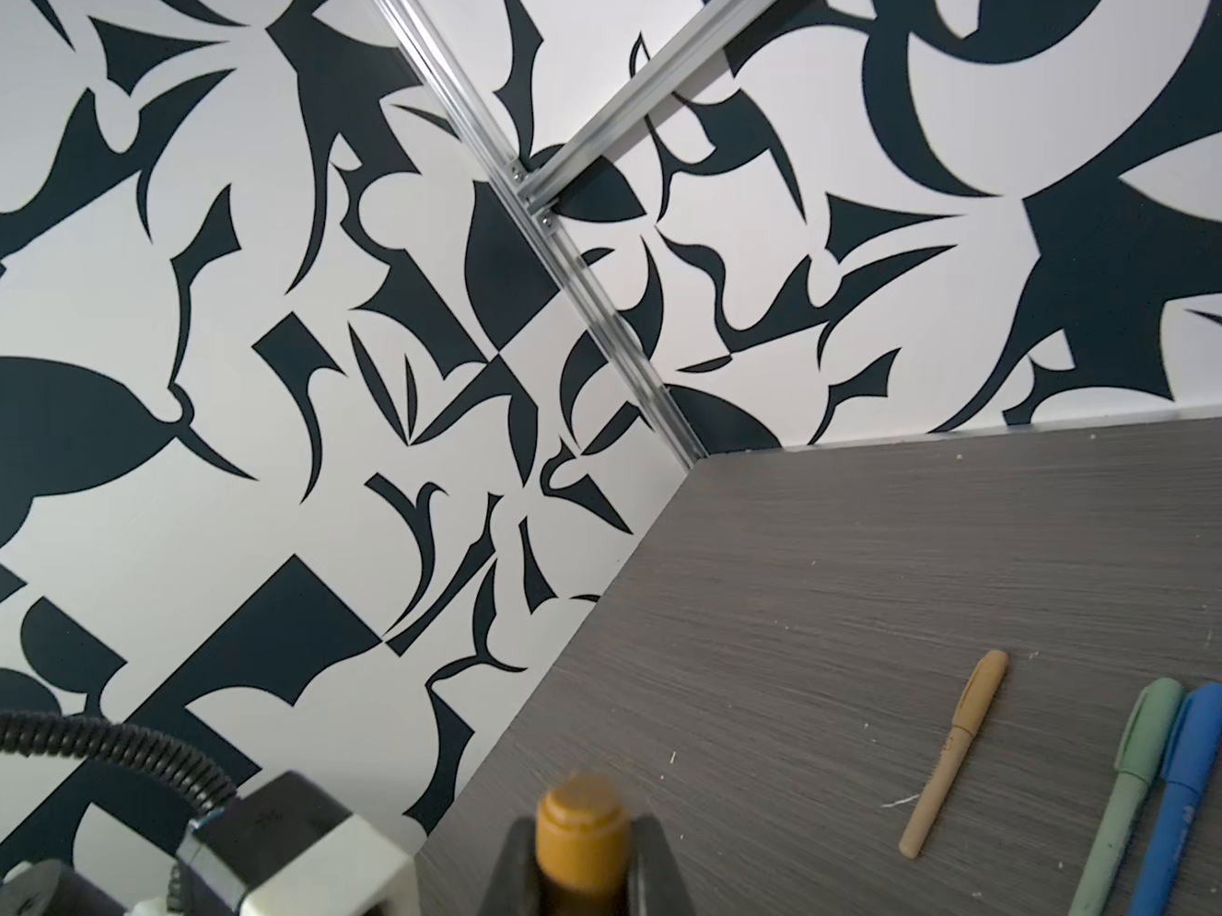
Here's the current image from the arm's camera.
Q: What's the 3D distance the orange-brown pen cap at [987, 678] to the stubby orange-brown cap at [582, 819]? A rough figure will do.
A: 41 centimeters
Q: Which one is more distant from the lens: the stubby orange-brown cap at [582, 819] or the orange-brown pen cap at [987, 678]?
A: The orange-brown pen cap
